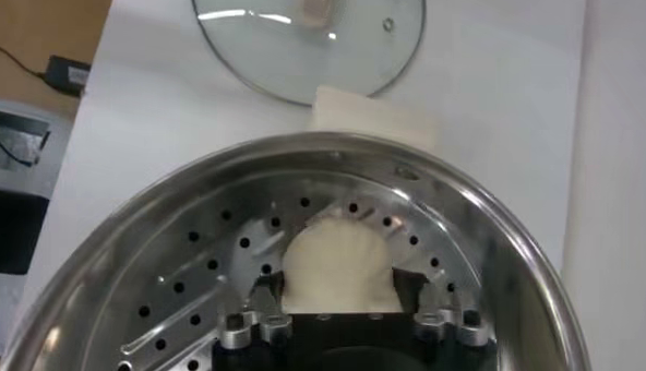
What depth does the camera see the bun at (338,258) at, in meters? 0.23m
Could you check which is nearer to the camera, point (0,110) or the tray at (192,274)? The tray at (192,274)
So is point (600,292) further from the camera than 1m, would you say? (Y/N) N
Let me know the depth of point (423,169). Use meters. 0.24m
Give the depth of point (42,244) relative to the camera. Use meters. 0.35m
